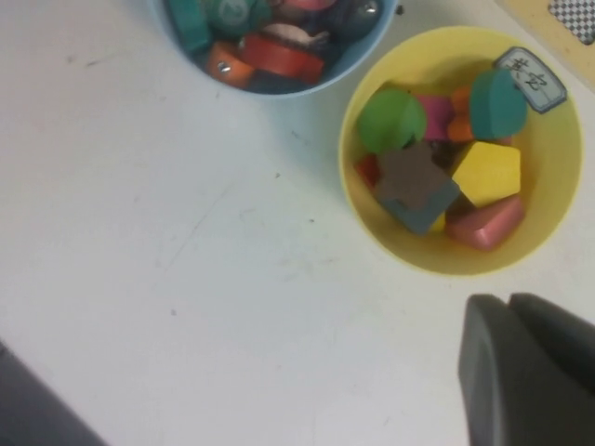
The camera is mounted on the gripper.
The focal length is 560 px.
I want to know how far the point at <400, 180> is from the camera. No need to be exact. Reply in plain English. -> Maybe 29 cm.
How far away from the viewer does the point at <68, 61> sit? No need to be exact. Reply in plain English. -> Its depth is about 31 cm.
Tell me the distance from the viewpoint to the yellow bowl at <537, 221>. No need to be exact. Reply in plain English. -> 29 cm or so.
